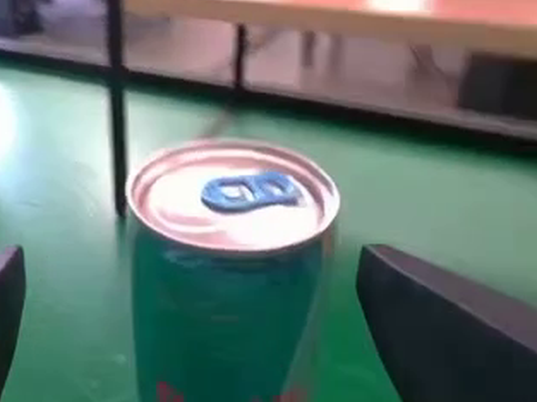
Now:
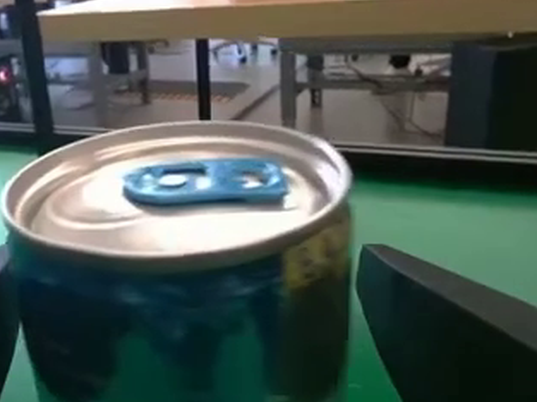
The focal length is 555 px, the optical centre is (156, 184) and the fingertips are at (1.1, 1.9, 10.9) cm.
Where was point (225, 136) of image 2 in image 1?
[261, 152]
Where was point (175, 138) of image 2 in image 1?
[229, 150]
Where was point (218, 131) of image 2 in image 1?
[256, 148]
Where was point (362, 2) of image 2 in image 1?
[392, 18]
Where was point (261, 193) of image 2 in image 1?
[284, 198]
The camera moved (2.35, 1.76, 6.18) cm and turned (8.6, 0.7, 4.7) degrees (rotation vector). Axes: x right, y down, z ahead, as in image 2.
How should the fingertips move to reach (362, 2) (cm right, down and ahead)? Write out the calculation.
Same point in image 1: (392, 18)
Lens distortion: small
With the camera's turn undone = (392, 18) rotated by (-8.6, -0.7, -4.7) degrees = (366, 88)
Shift in y = 88 - 2 = 86 px
Pixels from centre = 88 - 184 = -96 px
Depth = (focal length × move down - pixels from centre × move ahead) / shift = (555 × 1.76 - (-96) × 6.18) / 86 = (976.8 - (-593.28)) / 86 = 1570.08 / 86 = 18.3 cm
Right of the camera = (x - centre x) × depth / focal length = (362 - 156) × 18.3 / 555 = 6.8 cm
Down from the camera = (y - centre y) × depth / focal length = (2 - 184) × 18.3 / 555 = -6.0 cm
Offset = (right, down, depth) - fingertips = (6.8, -6.0, 18.3) - (1.1, 1.9, 10.9) = (5.7, -7.9, 7.4) cm
Between the fingers? no
